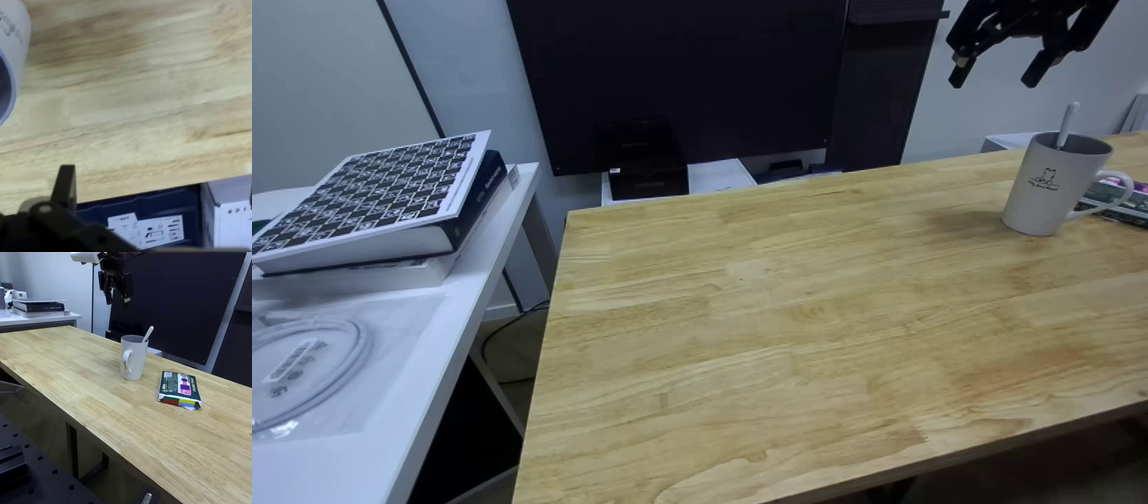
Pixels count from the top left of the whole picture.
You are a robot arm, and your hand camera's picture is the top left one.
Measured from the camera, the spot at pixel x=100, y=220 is 78.1 cm away.
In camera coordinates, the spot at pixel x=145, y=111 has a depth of 37.3 cm.
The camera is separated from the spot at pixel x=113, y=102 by 36.3 cm.
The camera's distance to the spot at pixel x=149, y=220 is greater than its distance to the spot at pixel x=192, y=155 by 38.5 cm.
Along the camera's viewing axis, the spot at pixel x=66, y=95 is 35.2 cm out.
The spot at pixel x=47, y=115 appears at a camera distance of 36.3 cm.
